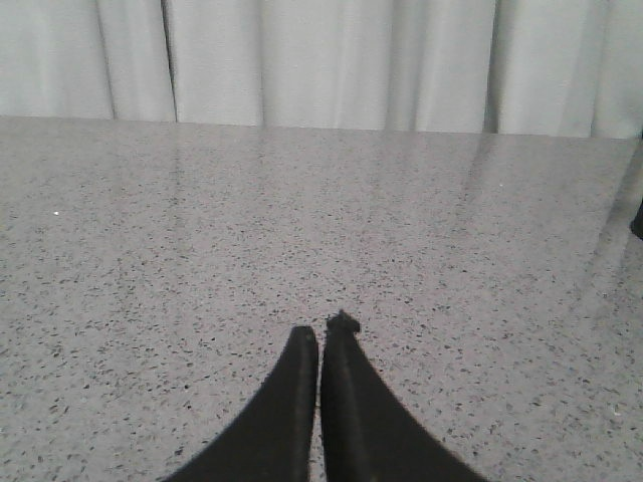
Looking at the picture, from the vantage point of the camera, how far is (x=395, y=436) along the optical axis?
72mm

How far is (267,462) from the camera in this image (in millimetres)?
64

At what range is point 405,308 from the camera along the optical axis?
10.96 inches

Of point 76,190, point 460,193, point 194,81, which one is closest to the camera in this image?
point 76,190

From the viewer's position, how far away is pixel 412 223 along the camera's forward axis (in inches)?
15.27

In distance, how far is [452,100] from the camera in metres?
0.632

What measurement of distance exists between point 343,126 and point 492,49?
0.706 feet

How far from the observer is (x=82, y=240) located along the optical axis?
329mm

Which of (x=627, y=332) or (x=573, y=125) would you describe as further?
(x=573, y=125)

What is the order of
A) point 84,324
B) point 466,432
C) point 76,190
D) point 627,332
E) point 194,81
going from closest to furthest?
point 466,432 < point 84,324 < point 627,332 < point 76,190 < point 194,81

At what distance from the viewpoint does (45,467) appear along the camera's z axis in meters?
0.176

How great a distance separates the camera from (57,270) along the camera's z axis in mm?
293

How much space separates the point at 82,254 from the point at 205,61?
337 mm

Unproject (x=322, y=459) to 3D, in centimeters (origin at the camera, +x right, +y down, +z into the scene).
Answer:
(0.0, 9.1, 19.0)

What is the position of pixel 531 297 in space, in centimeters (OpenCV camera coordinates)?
(12.6, 4.6, 29.9)

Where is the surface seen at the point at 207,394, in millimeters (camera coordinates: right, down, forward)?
(-49, 74, 212)

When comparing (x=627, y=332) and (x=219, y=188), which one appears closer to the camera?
(x=627, y=332)

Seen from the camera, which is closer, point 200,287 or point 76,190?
point 200,287

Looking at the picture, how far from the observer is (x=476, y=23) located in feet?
1.955

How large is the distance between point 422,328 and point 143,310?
14.8 cm

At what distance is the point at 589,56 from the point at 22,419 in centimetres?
67.9

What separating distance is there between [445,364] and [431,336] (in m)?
0.021

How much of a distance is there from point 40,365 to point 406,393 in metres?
0.163
